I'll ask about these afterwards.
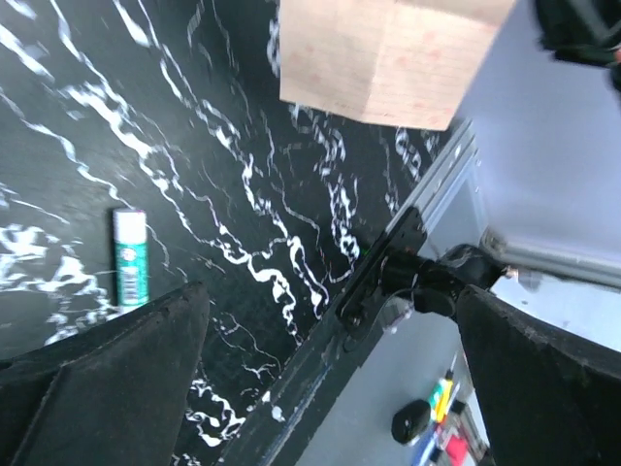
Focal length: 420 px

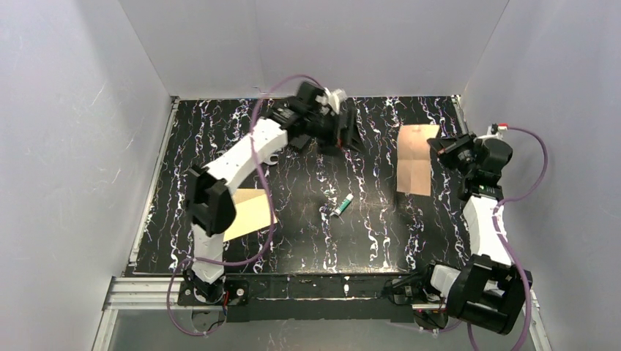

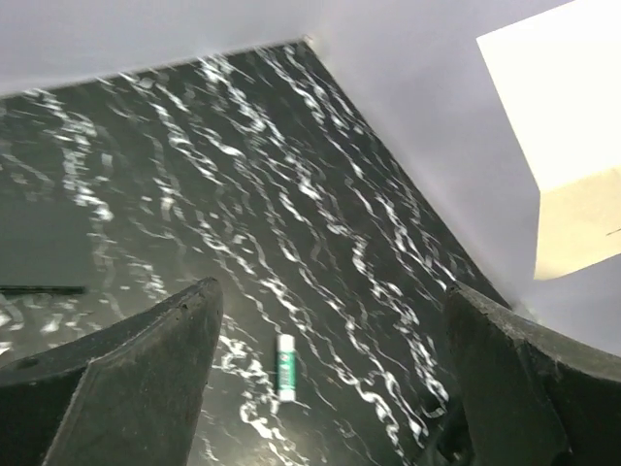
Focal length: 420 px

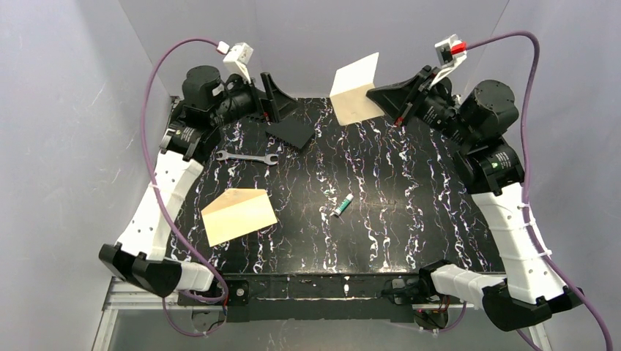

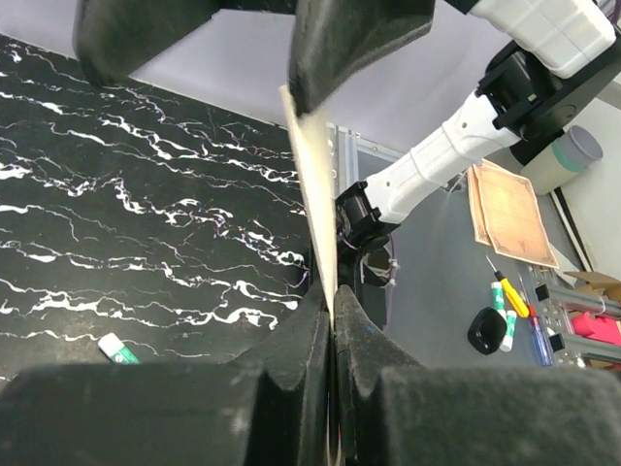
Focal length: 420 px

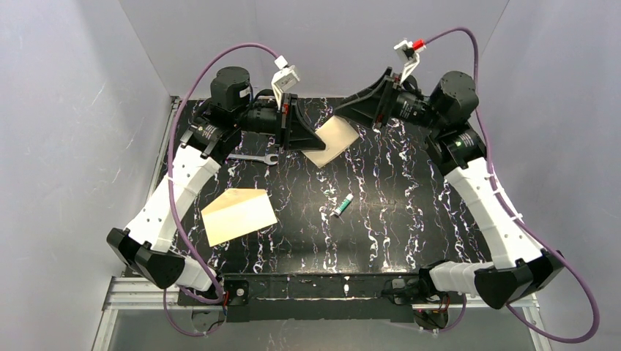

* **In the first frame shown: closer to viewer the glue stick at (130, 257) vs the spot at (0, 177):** The spot at (0, 177).
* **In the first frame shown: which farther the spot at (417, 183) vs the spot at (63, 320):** The spot at (417, 183).
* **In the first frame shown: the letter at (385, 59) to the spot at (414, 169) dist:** 33.3 centimetres.
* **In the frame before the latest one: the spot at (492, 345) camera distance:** 68.6 centimetres.
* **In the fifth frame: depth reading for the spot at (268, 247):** 64.3 centimetres.
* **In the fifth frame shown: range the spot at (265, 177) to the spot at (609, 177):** 237.9 centimetres.
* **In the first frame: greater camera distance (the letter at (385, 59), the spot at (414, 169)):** The spot at (414, 169).
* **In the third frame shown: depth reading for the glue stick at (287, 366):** 53.9 centimetres.
